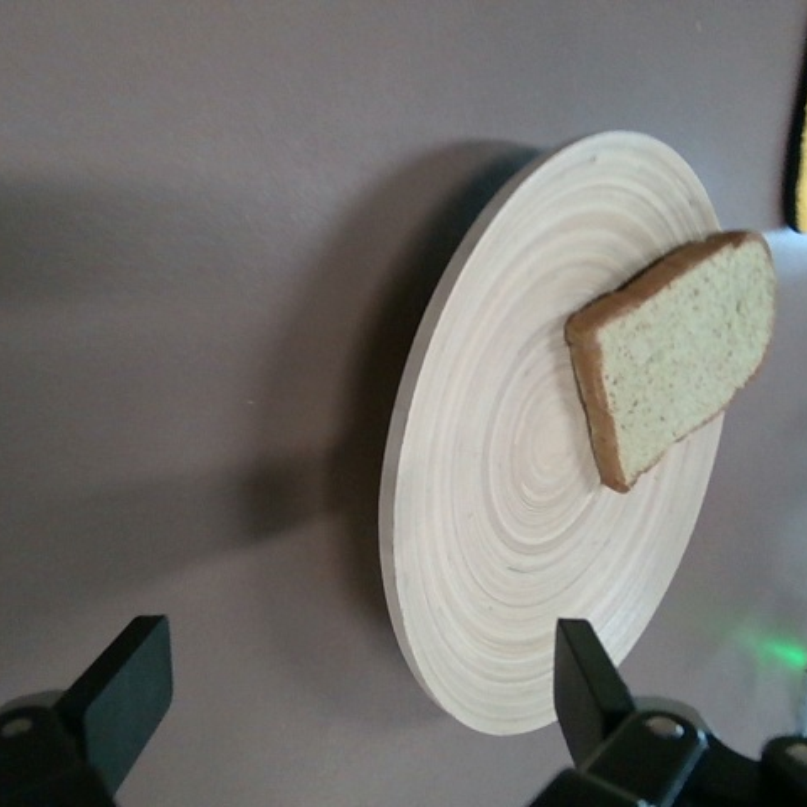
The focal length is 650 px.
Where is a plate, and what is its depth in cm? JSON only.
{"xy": [516, 538], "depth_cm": 34.2}
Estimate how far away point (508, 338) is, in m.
0.298
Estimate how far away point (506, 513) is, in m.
0.332
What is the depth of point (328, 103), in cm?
23.0
